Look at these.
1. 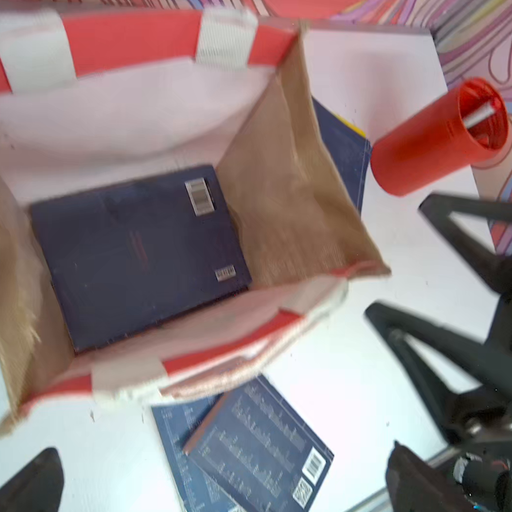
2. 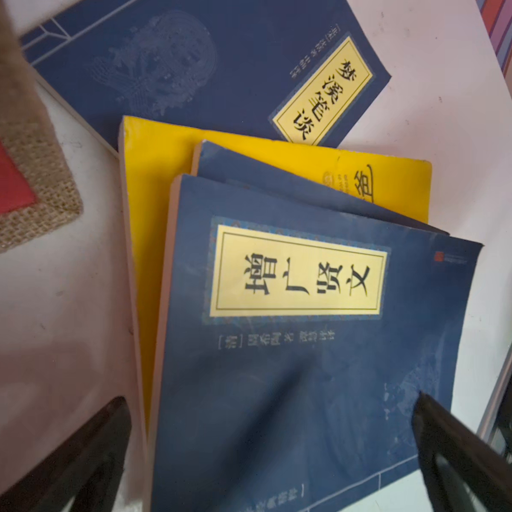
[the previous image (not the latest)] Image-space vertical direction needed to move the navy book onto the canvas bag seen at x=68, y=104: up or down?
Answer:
Up
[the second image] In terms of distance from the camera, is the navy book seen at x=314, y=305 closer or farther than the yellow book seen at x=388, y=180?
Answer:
Closer
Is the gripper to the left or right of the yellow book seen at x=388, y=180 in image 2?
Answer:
Left
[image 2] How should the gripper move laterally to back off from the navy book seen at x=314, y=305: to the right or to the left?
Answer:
Left
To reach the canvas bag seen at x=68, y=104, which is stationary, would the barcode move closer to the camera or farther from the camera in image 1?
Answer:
Closer
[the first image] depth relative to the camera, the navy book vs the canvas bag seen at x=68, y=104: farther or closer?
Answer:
Farther
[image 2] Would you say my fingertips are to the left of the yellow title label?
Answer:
Yes
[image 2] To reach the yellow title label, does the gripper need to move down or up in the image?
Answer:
Up
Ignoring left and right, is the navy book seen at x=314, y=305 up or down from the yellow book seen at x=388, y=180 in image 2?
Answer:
Down
